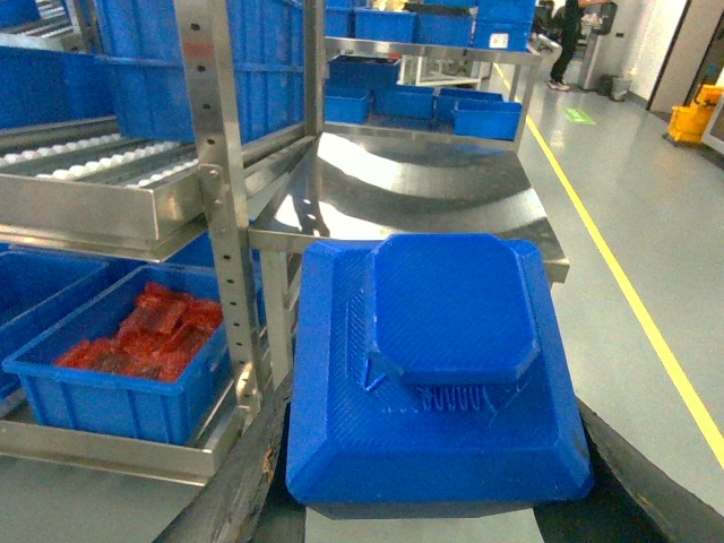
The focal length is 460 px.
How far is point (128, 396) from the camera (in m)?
0.847
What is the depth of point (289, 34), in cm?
116.9
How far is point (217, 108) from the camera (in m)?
0.645
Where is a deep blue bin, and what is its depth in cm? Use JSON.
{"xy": [436, 407], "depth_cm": 6.7}
